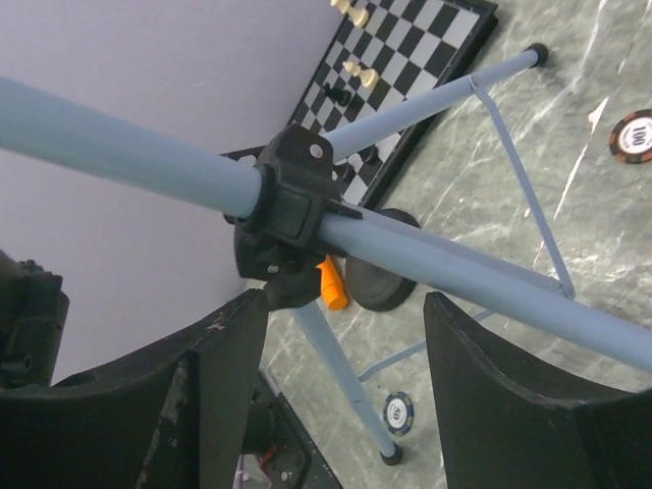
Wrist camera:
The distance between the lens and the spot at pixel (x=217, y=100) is 72 cm.
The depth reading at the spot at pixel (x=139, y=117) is 68 cm.
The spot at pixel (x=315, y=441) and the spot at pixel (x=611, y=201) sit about 41 cm from each other.
